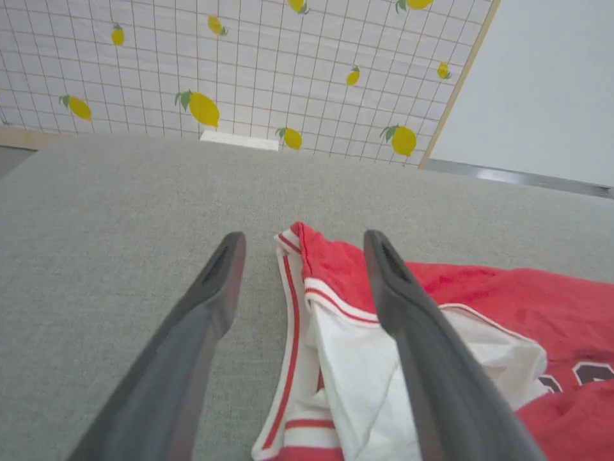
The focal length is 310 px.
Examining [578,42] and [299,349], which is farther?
[578,42]

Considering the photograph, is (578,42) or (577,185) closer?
(578,42)

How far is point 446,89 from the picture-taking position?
85.7 centimetres

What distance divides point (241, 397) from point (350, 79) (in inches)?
32.64

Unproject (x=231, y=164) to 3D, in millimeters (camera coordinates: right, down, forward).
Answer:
(-90, -80, 365)

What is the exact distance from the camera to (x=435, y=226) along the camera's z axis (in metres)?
0.331

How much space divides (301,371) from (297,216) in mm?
150

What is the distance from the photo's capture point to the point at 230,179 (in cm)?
33.3

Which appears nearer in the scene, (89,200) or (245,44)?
(89,200)

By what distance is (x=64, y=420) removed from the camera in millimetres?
150

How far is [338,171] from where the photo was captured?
0.397 m

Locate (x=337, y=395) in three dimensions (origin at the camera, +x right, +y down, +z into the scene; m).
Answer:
(0.016, 0.085, 0.164)

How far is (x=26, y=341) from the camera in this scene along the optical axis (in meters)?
0.174

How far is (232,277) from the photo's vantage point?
3.59 inches

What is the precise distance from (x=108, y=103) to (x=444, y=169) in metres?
1.172

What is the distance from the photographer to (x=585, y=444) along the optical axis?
7.18 inches

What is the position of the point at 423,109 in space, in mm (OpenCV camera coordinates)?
(332, -348, 889)

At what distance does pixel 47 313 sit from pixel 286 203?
0.684ft

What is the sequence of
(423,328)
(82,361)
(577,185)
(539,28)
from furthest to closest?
(577,185) → (539,28) → (82,361) → (423,328)

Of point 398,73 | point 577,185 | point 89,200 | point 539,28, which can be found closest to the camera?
point 89,200

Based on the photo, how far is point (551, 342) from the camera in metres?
0.234

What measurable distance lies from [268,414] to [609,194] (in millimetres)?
1889

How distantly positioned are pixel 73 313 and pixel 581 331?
0.363 meters
